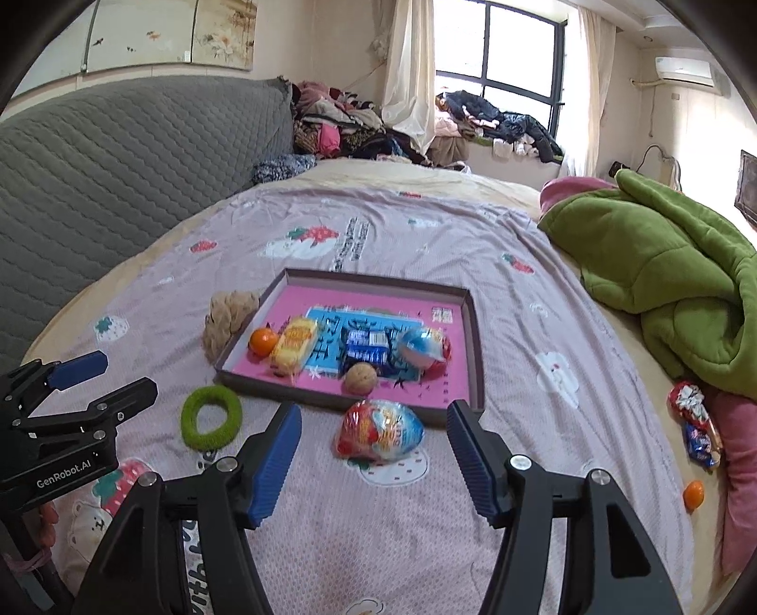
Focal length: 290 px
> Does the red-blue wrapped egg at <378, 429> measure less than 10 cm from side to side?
Yes.
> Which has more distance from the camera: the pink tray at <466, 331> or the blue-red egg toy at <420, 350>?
pink tray
